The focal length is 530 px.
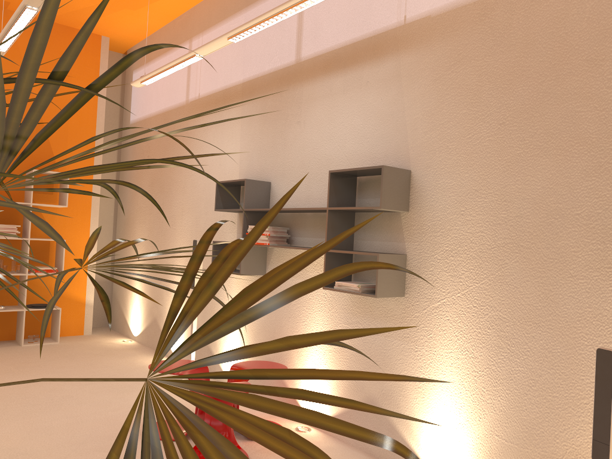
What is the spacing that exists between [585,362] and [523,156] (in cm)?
105

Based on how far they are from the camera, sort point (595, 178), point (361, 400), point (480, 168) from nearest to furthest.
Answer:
point (595, 178) < point (480, 168) < point (361, 400)

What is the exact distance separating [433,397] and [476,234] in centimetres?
99

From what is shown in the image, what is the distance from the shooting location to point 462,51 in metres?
3.06

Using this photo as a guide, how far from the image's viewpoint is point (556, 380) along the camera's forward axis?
254 cm

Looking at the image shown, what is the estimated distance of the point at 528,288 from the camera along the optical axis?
105 inches

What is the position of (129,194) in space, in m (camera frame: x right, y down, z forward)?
(-2.31, -0.46, 6.97)

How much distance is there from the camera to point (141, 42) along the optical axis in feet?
22.7

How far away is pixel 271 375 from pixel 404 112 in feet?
8.64

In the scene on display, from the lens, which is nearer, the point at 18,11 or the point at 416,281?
the point at 416,281

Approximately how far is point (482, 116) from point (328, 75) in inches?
55.9

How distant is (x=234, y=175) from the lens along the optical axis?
4946 millimetres

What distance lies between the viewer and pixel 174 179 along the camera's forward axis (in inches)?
234

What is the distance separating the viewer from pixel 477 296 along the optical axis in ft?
9.50

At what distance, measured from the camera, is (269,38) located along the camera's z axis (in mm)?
4606

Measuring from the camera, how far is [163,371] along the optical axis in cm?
353

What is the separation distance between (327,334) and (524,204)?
199 centimetres

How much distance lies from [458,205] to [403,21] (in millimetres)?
1288

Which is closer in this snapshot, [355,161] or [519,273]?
[519,273]

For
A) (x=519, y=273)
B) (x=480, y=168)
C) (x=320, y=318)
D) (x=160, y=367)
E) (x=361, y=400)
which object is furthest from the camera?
(x=320, y=318)

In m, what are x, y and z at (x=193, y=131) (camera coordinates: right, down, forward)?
(-1.20, -1.05, 5.65)

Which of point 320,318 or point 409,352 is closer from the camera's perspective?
point 409,352

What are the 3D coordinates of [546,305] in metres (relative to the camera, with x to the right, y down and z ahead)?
(1.18, 0.37, 2.60)
